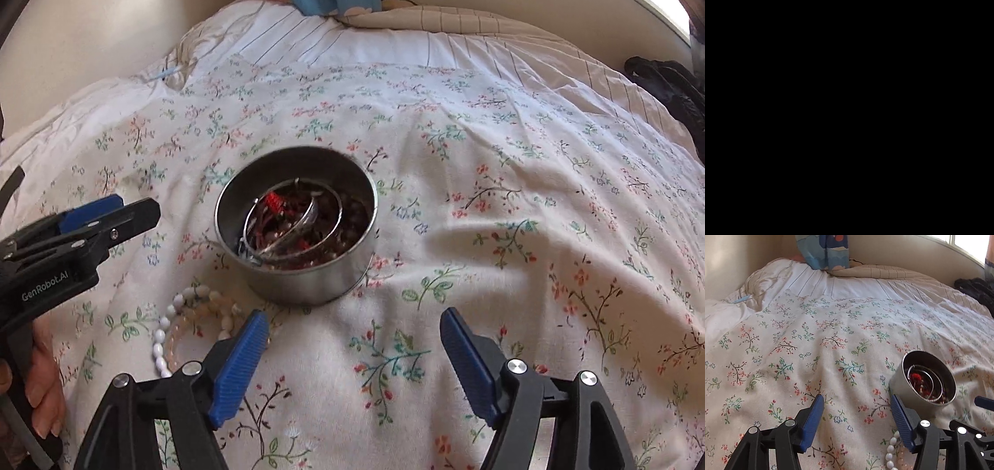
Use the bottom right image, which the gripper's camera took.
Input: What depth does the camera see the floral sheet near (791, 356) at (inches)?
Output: approx. 9.0in
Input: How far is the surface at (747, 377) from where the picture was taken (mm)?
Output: approx. 187mm
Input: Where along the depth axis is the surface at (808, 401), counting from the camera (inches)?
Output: approx. 7.2in
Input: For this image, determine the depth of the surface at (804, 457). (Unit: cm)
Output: approx. 11.4cm
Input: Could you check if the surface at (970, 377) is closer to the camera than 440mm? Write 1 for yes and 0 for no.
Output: 1
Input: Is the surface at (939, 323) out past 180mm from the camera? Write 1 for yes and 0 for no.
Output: 1
